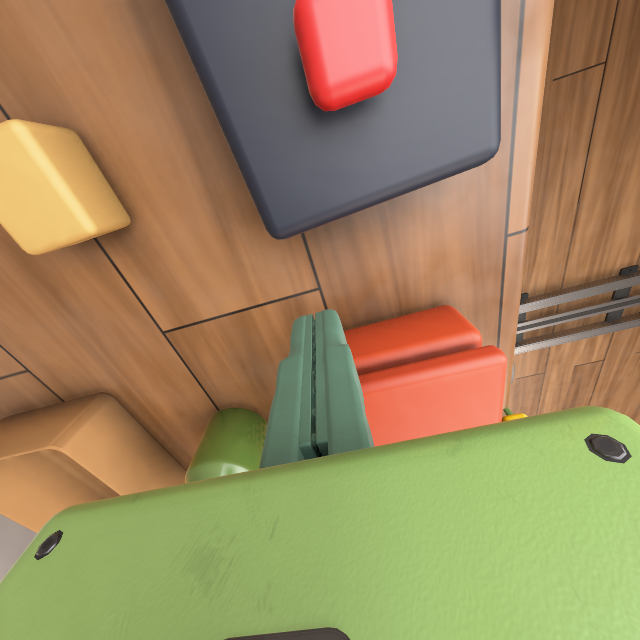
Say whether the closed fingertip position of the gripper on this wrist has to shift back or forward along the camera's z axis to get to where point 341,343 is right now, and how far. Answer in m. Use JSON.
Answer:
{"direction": "back", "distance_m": 0.048}

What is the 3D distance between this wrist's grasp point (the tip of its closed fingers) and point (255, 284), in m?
0.076

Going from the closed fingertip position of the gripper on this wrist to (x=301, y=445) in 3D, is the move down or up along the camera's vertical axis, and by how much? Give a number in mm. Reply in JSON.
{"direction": "down", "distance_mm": 36}

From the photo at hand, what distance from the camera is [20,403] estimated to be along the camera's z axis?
25.5cm

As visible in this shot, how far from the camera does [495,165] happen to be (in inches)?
6.37

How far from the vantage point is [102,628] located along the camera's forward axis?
0.035 m

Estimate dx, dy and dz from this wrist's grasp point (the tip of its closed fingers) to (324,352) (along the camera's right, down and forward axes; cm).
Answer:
(0.2, 1.6, -5.3)

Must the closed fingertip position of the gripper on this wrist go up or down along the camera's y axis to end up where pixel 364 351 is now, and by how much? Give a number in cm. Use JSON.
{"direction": "down", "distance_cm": 2.6}

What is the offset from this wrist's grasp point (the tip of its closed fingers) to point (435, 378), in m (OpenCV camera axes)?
(0.069, 0.039, 0.006)

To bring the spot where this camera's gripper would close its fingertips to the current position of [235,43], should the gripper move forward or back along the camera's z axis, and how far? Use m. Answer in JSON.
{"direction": "back", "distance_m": 0.050}

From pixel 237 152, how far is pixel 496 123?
11.5 centimetres

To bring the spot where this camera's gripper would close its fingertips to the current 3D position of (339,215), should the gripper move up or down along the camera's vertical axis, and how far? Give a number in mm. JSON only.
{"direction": "up", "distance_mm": 50}

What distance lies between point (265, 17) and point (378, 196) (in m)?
0.077

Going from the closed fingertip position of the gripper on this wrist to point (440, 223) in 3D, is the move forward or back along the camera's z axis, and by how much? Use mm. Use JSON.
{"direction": "forward", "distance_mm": 32}

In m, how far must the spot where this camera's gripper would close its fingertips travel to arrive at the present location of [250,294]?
0.080

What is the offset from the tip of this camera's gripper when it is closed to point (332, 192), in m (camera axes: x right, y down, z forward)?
(0.006, -0.058, -0.024)

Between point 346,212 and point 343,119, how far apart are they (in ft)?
0.123

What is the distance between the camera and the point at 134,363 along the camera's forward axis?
233 mm

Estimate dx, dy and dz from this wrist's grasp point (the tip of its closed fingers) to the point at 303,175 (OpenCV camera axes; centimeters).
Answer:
(-0.7, -6.4, -2.8)

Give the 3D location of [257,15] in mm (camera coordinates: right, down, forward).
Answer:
(-23, -111, 93)
